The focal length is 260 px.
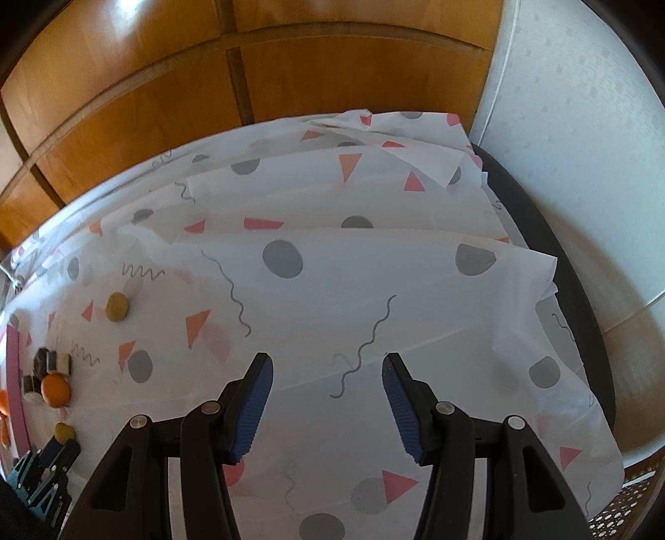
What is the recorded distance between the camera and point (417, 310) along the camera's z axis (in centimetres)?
17.4

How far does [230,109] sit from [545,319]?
17.31 inches

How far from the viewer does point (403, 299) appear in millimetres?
173

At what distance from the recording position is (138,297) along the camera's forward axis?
201mm

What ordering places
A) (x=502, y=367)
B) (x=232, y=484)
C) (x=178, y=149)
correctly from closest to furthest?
(x=232, y=484), (x=502, y=367), (x=178, y=149)

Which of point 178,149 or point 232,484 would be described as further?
point 178,149

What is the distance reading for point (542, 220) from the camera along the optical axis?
9.69 inches

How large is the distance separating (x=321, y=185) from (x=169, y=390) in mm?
229

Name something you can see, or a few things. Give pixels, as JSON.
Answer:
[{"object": "white wall", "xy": [582, 146]}]

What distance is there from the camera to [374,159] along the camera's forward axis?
0.771 ft

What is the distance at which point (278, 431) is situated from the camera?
0.151 m

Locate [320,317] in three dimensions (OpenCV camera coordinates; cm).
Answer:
(-0.5, 2.0, 18.5)

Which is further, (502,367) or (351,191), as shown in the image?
(351,191)

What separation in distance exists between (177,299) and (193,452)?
178 millimetres

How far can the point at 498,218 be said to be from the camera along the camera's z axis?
23.6 cm

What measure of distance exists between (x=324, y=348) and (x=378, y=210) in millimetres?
139

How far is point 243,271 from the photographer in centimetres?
19.3

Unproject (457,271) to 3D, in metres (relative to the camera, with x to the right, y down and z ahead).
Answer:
(0.087, -0.012, 0.154)
